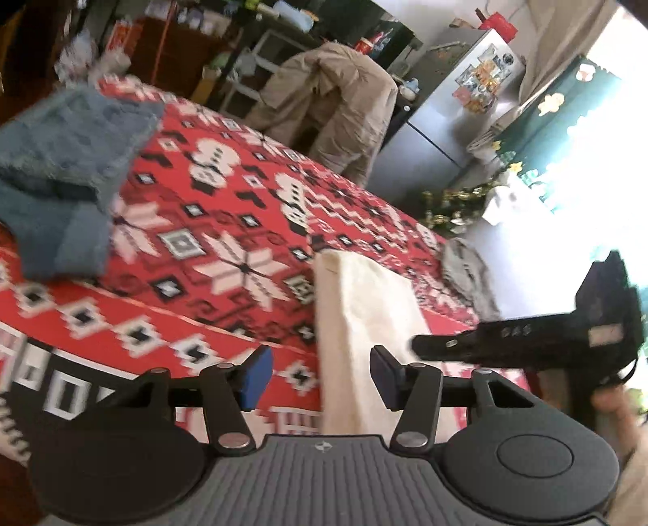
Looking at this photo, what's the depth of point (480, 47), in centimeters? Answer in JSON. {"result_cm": 107.2}
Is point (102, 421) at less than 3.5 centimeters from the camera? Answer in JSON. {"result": false}
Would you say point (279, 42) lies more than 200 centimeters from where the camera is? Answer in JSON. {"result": false}
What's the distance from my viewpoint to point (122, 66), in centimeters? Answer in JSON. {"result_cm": 109.1}
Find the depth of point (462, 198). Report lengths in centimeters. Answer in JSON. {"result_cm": 149.9}
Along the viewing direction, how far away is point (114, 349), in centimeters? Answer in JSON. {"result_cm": 16.0}
